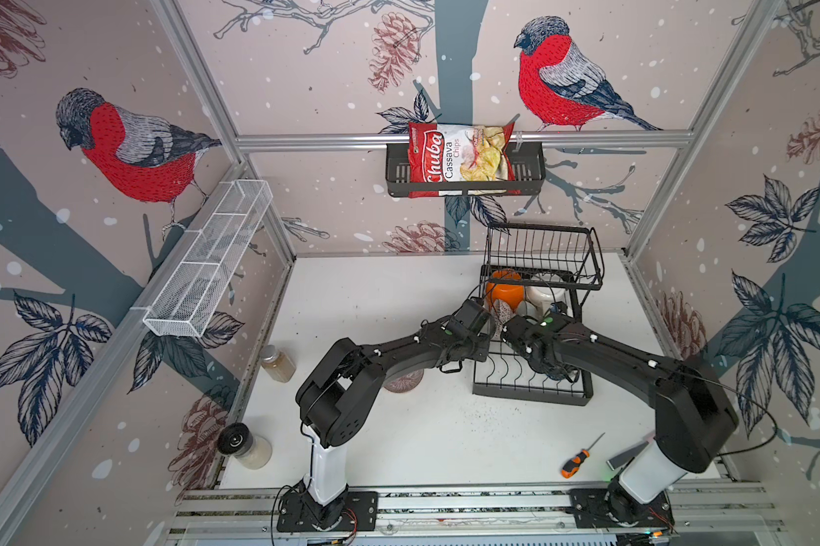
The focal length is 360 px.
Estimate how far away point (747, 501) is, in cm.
76.7
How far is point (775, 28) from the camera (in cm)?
72.9
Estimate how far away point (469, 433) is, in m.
0.854
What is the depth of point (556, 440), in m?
0.845
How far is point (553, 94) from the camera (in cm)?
89.2
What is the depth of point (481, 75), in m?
0.865
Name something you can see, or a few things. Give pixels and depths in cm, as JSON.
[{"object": "black round lid", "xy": [235, 432], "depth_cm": 74.2}, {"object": "orange handled screwdriver", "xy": [572, 467], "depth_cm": 79.0}, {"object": "glass jar with amber contents", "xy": [276, 363], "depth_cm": 88.2}, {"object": "aluminium frame corner post", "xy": [167, 11], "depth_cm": 71.4}, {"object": "red cassava chips bag", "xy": [436, 151], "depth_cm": 88.2}]
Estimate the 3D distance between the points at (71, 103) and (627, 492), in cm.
111.8
